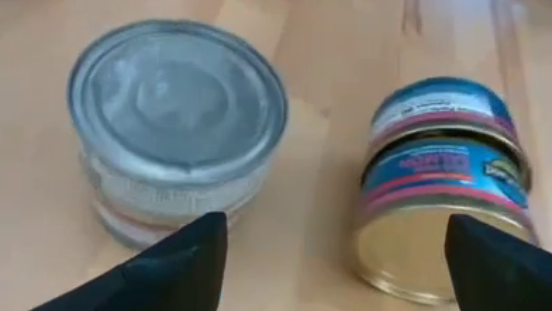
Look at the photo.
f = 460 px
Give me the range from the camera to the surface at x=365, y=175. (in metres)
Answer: Roughly 0.236 m
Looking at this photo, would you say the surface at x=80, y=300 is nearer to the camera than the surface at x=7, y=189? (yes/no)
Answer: Yes
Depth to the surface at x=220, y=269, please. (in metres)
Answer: Roughly 0.105 m
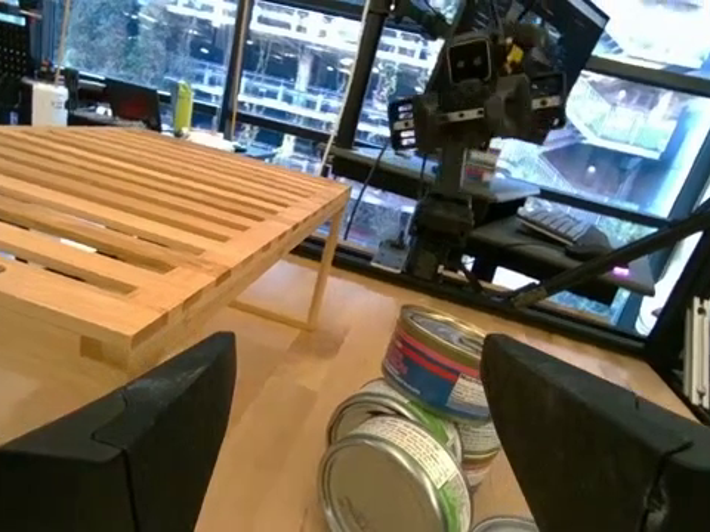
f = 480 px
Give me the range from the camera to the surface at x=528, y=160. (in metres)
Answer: Roughly 3.461 m
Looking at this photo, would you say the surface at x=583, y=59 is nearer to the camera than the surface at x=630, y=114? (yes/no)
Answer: Yes
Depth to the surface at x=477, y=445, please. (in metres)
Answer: Roughly 0.325 m
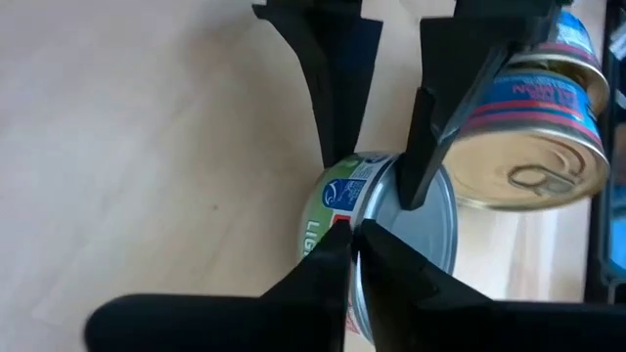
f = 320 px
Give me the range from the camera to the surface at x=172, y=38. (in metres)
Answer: Roughly 0.153 m
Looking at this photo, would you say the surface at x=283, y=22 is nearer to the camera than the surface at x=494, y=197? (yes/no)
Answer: Yes
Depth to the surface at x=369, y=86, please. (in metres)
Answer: Roughly 0.136 m
